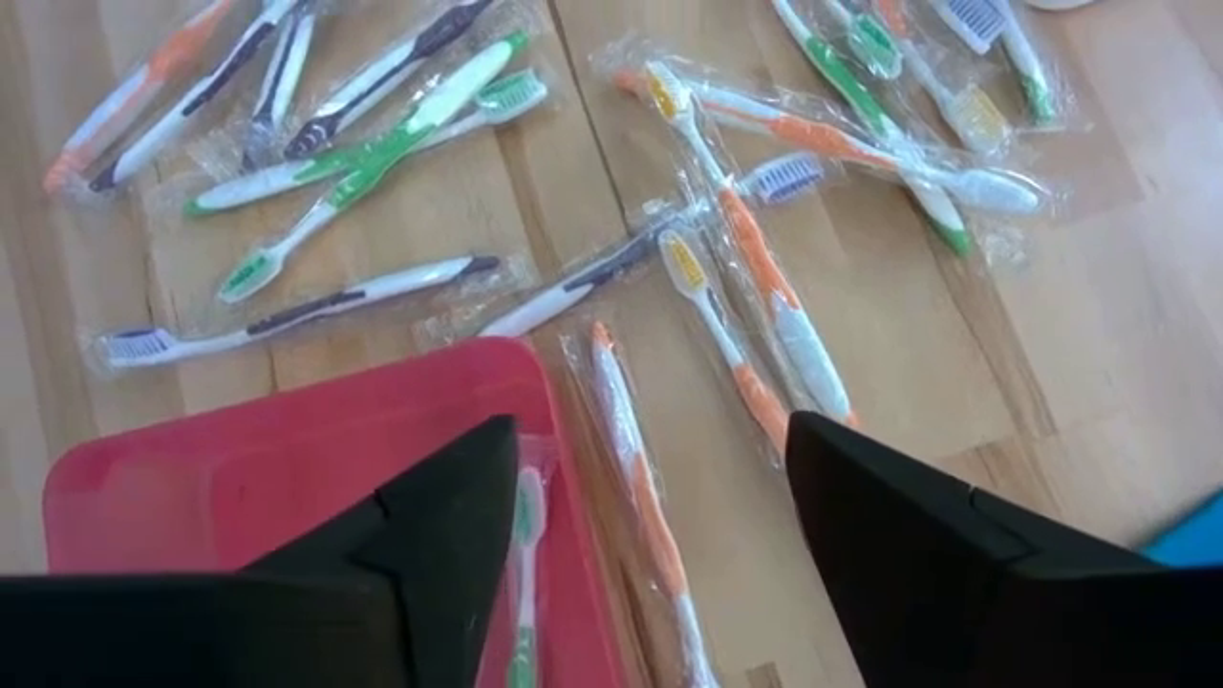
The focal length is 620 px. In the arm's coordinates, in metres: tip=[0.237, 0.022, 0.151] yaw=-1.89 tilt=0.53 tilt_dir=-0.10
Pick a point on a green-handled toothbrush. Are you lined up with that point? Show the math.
Green-handled toothbrush: at (444, 104)
Where the gripper would land: (679, 442)
Gap right in the picture ≈ -0.103 m
Gap up in the picture ≈ 0.151 m
Picture right, in the arm's axes = (cos(yaw), sin(yaw)) = (cos(-1.89), sin(-1.89)) = (-0.314, -0.949)
Picture up, in the arm's axes = (-sin(yaw), cos(yaw)) = (0.949, -0.314)
Move = gap right × picture right + gap up × picture up = -0.103 × (-0.314, -0.949) + 0.151 × (0.949, -0.314) = (0.176, 0.050) m
Goal = tip + move = (0.237, 0.022) + (0.176, 0.050) = (0.413, 0.072) m
Length of the move = √(0.176² + 0.050²) = 0.183 m
Lined up (within 0.02 m)? 0.183 ≥ 0.02, so no
